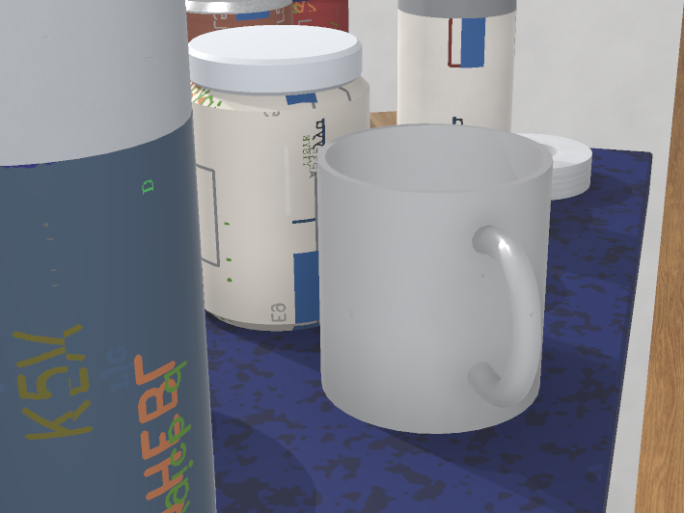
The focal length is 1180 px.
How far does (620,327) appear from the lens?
514 mm

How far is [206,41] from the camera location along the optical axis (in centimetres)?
50.1

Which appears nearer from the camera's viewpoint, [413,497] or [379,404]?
[413,497]

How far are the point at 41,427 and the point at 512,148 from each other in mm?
252

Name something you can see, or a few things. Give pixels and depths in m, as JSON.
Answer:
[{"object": "mug", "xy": [432, 274], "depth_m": 0.409}, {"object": "jar", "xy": [268, 163], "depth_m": 0.480}]

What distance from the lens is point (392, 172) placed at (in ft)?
1.57

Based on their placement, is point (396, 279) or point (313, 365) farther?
point (313, 365)

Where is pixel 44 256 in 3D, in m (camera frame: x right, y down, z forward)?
(-0.063, 0.000, 0.251)

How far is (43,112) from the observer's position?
0.787ft

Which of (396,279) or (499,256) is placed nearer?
(499,256)

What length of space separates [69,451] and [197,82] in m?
0.25

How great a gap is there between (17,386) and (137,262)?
0.124 feet

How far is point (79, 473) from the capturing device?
271 mm

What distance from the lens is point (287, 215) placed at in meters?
0.49

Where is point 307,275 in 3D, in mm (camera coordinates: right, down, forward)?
(-15, 8, 500)

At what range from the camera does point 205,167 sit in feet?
1.62

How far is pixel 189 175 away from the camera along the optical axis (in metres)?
0.28

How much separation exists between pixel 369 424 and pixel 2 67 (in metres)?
0.24
